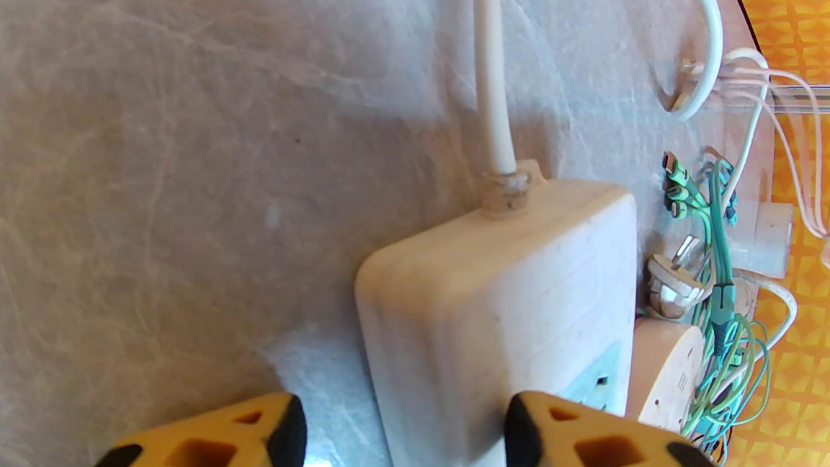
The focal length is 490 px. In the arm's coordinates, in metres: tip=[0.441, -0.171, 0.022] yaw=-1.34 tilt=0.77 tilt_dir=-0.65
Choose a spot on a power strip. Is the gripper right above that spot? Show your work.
Power strip: at (503, 298)
Spot straight below the gripper: (336, 370)
Error right in the image ~ 0.021 m
Error up in the image ~ 0.020 m
Image right, in the arm's axes = (cos(yaw), sin(yaw)) = (cos(-1.34), sin(-1.34)) = (0.229, -0.973)
Image up, in the arm's axes = (-sin(yaw), cos(yaw)) = (0.973, 0.229)
Move = error right * image right + error up * image up = 0.021 * (0.229, -0.973) + 0.020 * (0.973, 0.229) = (0.024, -0.016) m
Target = tip + move = (0.441, -0.171) + (0.024, -0.016) = (0.465, -0.187) m
Distance to move = sqrt(0.024**2 + (-0.016)**2) = 0.029 m
Lined up (within 0.02 m)? 0.029 >= 0.02, so no
